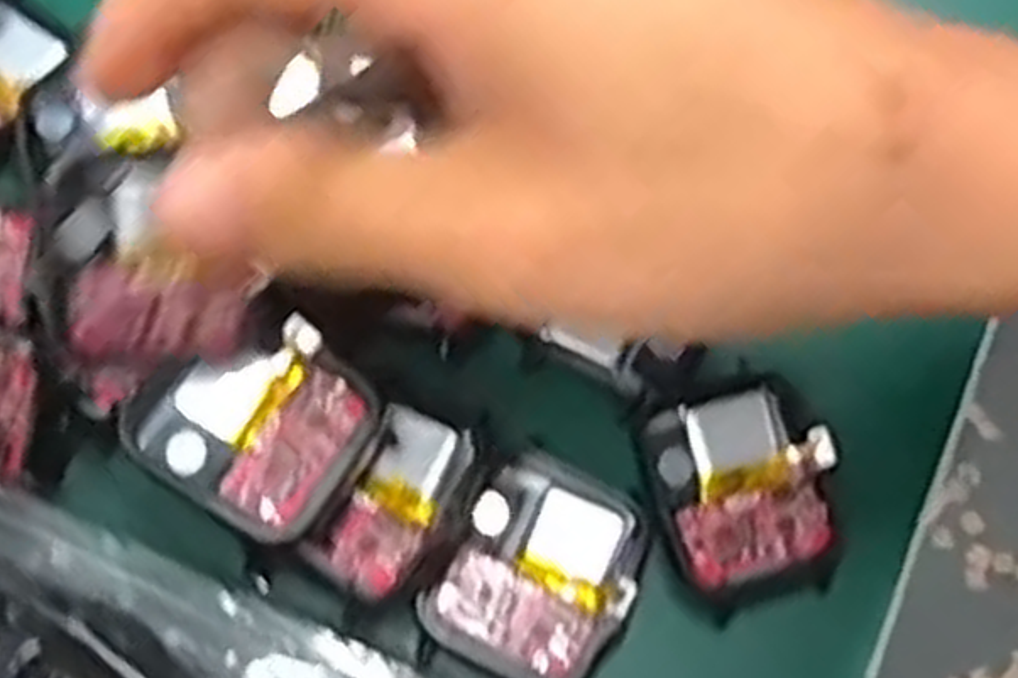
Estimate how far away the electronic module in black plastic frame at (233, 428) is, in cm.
24.2
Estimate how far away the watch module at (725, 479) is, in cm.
26.2
